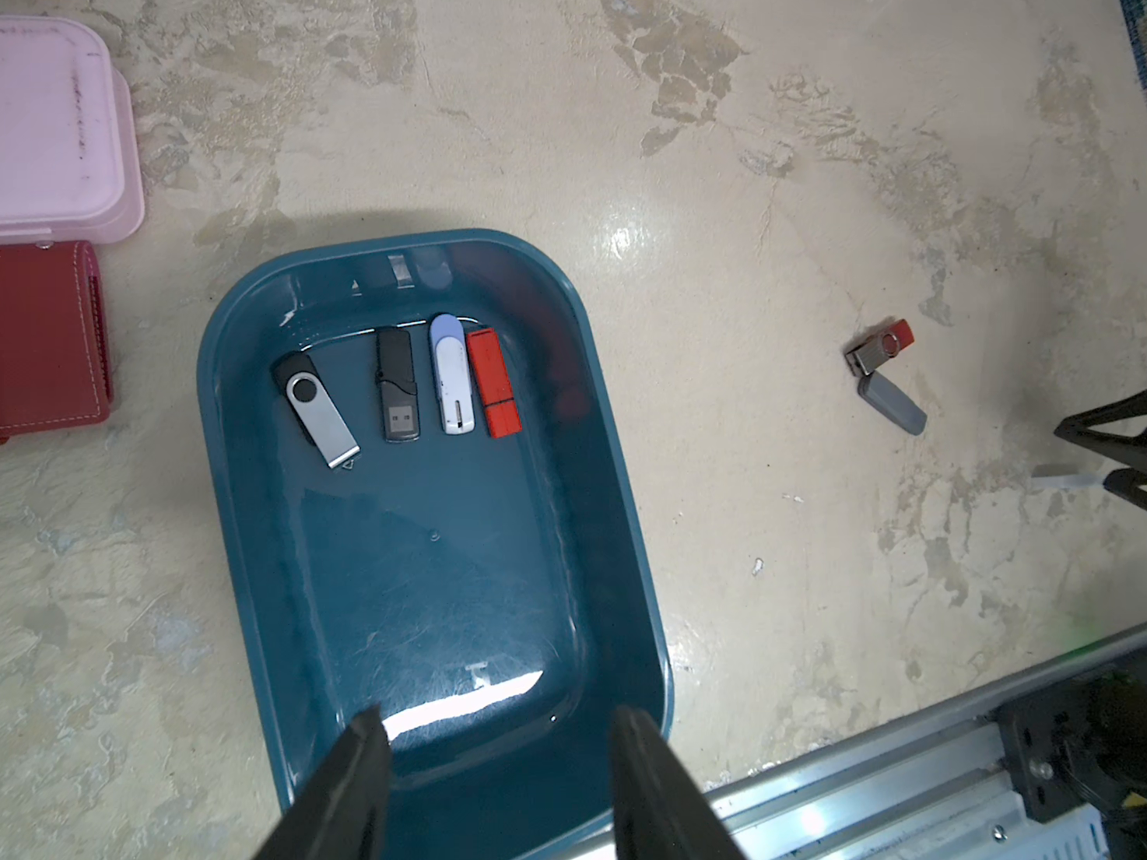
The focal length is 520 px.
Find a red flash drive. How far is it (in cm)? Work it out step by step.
Pixel: (484, 349)
Endpoints: (479, 329), (507, 435)
Apparent span = sqrt((507 - 479)^2 + (435 - 329)^2) = 110 px
Real span ≈ 5.6 cm
Depth = focal length * real span / apparent span = 520 * 5.6 / 110 = 26.5 cm
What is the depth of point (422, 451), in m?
0.274
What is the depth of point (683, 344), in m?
0.327
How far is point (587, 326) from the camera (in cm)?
23.6
